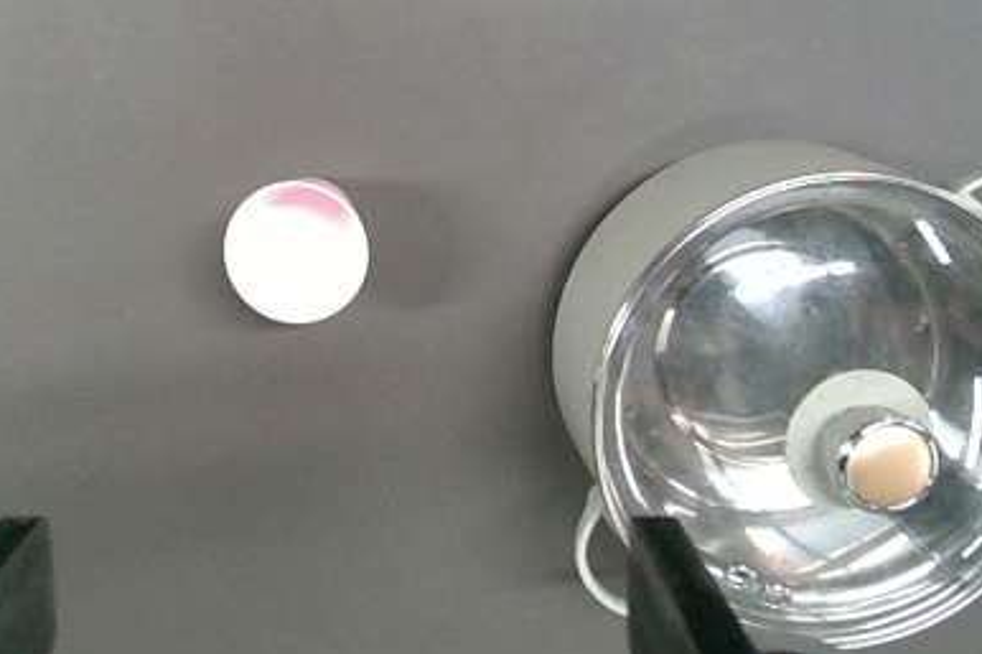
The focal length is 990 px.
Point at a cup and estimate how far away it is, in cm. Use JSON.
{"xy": [296, 255], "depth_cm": 52.0}
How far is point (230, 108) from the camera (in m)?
0.59
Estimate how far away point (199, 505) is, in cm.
62.8
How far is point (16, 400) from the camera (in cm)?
61.9
